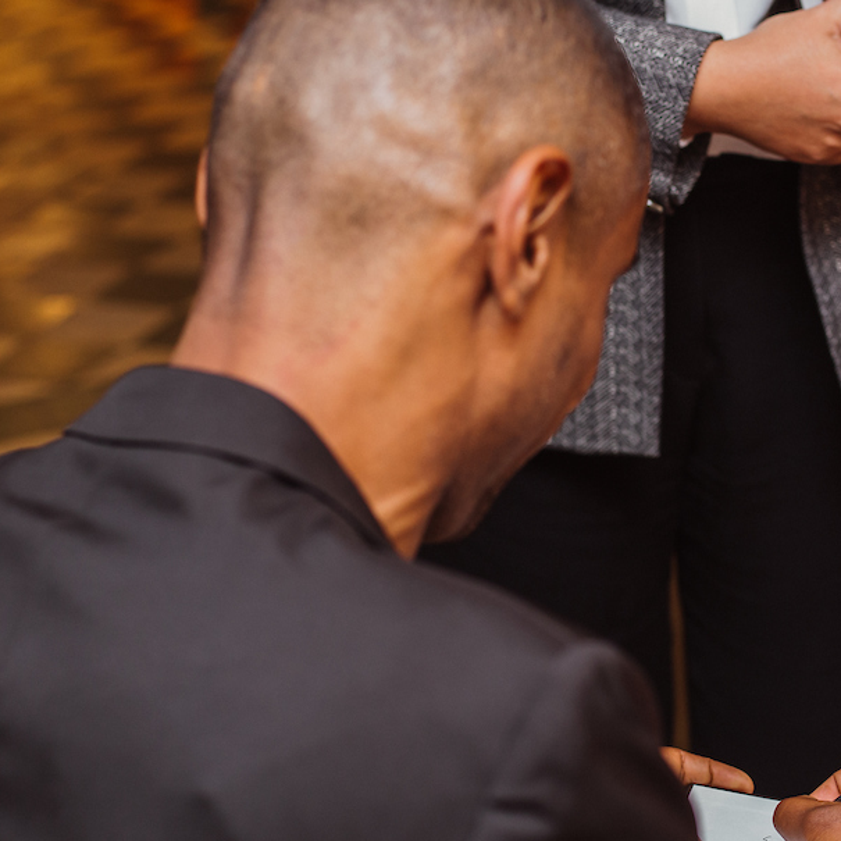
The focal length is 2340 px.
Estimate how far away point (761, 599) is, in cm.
207.8
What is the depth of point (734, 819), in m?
1.599
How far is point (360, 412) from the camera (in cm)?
122.8
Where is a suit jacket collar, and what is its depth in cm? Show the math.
Pixel: (224, 433)
Opposite edges: (111, 389), (388, 542)
Span in the image = √((388 - 111)² + (542 - 389)²) = 316 px
Actual span ≈ 16.1 cm
Distance = focal length · actual span / span in the image = 2340 · 16.1 / 316 = 119.2 cm
